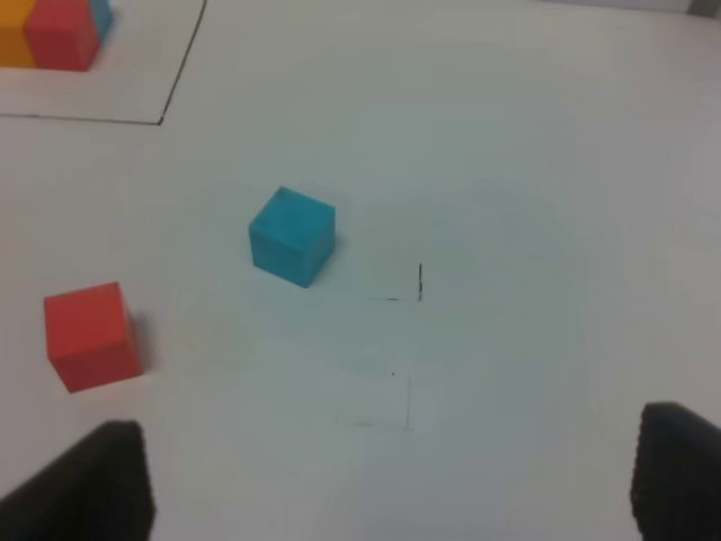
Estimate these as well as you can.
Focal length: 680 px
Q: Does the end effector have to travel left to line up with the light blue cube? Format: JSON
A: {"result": true}
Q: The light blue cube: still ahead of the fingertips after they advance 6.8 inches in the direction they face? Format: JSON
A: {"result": true}
